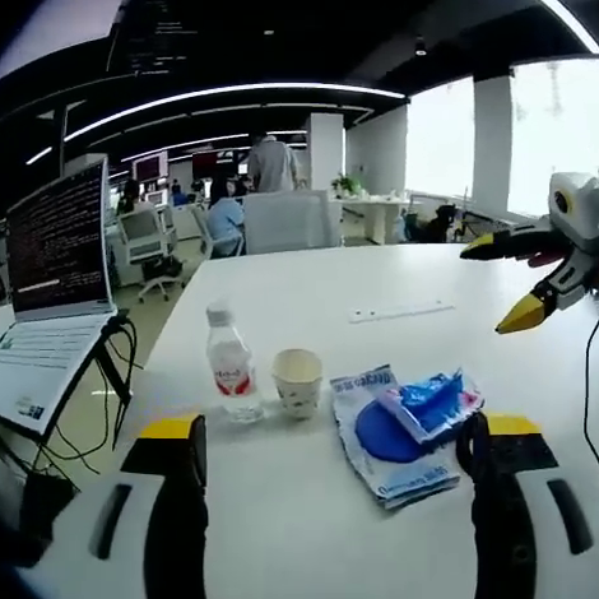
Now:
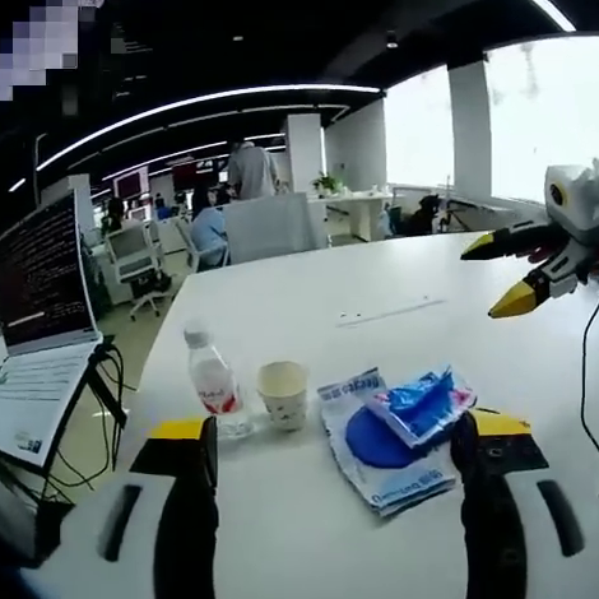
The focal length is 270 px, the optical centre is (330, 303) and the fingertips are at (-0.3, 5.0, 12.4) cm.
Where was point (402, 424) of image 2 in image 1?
[413, 419]
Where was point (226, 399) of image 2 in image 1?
[240, 381]
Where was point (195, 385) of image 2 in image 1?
[211, 365]
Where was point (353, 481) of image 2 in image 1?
[361, 471]
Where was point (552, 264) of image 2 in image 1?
[559, 275]
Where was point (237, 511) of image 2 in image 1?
[243, 495]
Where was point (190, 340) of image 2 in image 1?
[212, 318]
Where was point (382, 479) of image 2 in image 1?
[389, 472]
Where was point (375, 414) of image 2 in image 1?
[386, 409]
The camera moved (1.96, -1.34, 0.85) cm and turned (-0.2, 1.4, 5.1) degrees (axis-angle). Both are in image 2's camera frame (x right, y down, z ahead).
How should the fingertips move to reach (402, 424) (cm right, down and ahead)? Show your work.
Same point in image 1: (413, 419)
Lens distortion: too large to triangulate
Depth: about 28.6 cm
Right of the camera: about 8.5 cm
Down from the camera: about 14.2 cm
From the fingertips = (right, down, depth) - fingertips = (8.5, 14.2, 28.6) - (-0.3, 5.0, 12.4) = (8.8, 9.2, 16.2) cm
Between the fingers? no
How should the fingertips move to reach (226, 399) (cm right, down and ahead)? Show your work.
Same point in image 1: (240, 381)
Lens distortion: too large to triangulate
Depth: about 29.3 cm
Right of the camera: about -12.6 cm
Down from the camera: about 11.5 cm
From the fingertips = (right, down, depth) - fingertips = (-12.6, 11.5, 29.3) - (-0.3, 5.0, 12.4) = (-12.3, 6.5, 16.9) cm
Between the fingers? no
